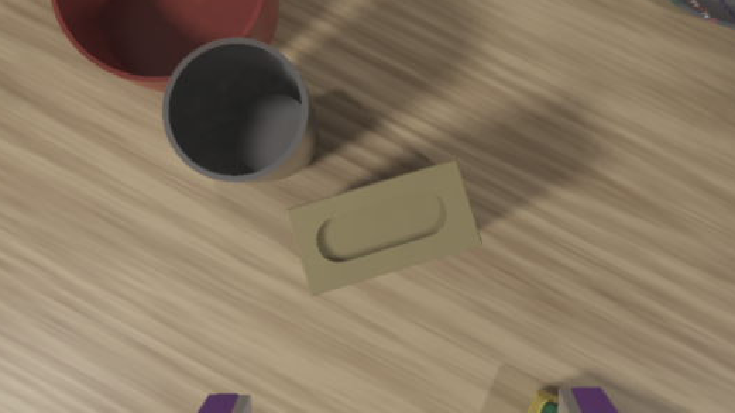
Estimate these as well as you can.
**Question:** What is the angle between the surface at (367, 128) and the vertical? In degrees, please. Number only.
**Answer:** 90

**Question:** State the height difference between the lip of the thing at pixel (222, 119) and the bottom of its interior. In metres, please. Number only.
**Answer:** 0.075

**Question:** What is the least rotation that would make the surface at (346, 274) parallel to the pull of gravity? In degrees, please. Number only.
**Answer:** 90

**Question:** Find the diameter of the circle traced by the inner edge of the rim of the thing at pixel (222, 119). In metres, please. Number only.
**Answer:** 0.047

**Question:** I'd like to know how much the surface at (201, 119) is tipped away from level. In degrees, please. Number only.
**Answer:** 87

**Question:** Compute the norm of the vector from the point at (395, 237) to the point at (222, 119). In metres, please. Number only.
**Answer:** 0.102

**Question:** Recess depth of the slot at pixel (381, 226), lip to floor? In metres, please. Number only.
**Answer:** 0.003

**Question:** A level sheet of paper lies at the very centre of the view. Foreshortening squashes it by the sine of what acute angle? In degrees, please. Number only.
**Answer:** 88

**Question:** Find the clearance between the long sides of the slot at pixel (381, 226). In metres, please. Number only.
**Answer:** 0.017

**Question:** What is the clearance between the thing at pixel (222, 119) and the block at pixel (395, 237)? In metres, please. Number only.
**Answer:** 0.013

